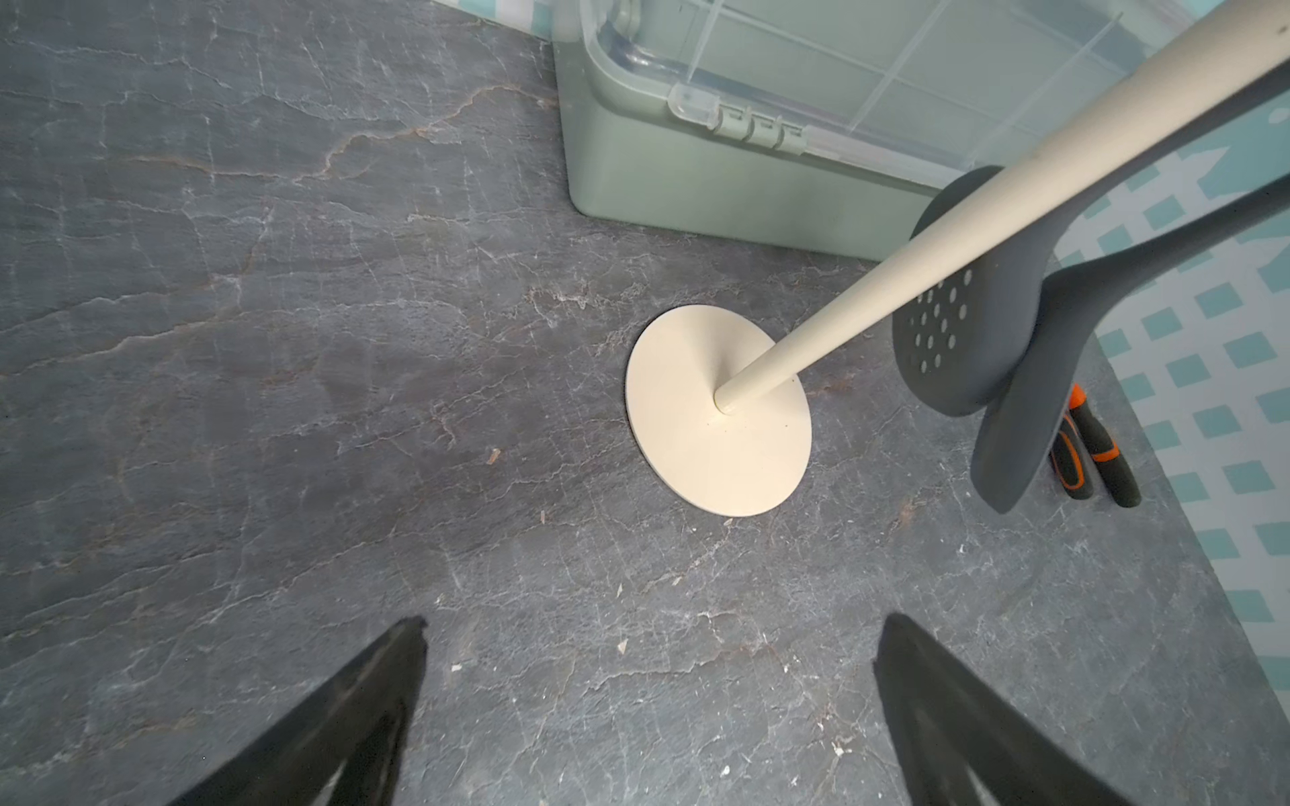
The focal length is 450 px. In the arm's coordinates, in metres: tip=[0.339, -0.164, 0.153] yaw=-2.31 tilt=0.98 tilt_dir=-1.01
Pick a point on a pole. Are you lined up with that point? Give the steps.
Pole: at (1117, 138)
Where the gripper would land, going straight down: (542, 638)
Error right in the picture ~ 0.107 m
Error up in the picture ~ 0.113 m
Picture right, in the arm's axes = (cos(yaw), sin(yaw)) = (cos(-2.31), sin(-2.31)) = (-0.674, -0.739)
Picture up, in the arm's axes = (-sin(yaw), cos(yaw)) = (0.739, -0.674)
Move = error right * picture right + error up * picture up = 0.107 * (-0.674, -0.739) + 0.113 * (0.739, -0.674) = (0.011, -0.155) m
Target = tip + move = (0.339, -0.164) + (0.011, -0.155) = (0.350, -0.319) m
Distance to move = sqrt(0.011**2 + (-0.155)**2) = 0.155 m
Lined up (within 0.02 m)? 0.155 >= 0.02, so no
